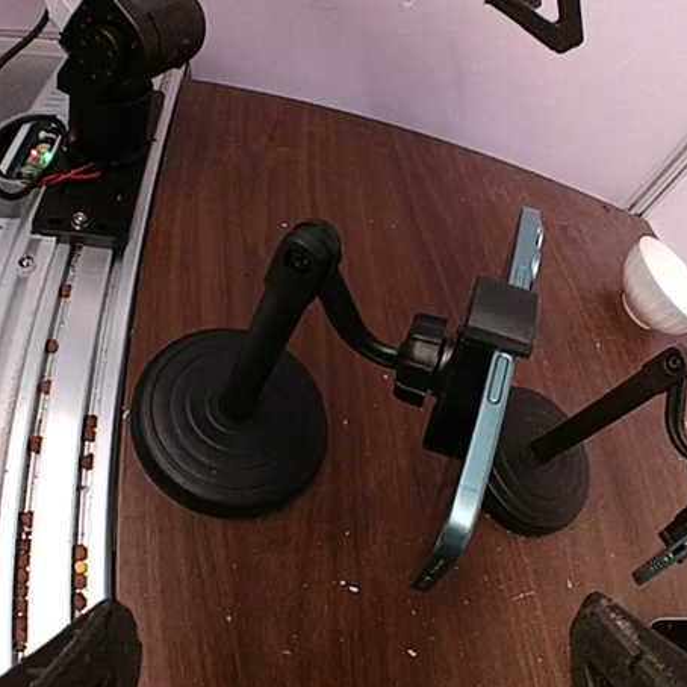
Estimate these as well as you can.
Input: How far is the black round-based phone stand near x=224, y=468 laterally from where the fingertips are? Answer in a sentence.
Output: In the left-right direction, the black round-based phone stand near x=224, y=468 is displaced from the claw by 6.4 centimeters to the left.
Input: How far in front of the tool tip does the black round-based phone stand near x=224, y=468 sit along the gripper's pointing direction, ignoring sideways offset? Answer in a sentence.
Output: The gripper's remaining advance to be level with the black round-based phone stand near x=224, y=468 is 15.1 centimeters.
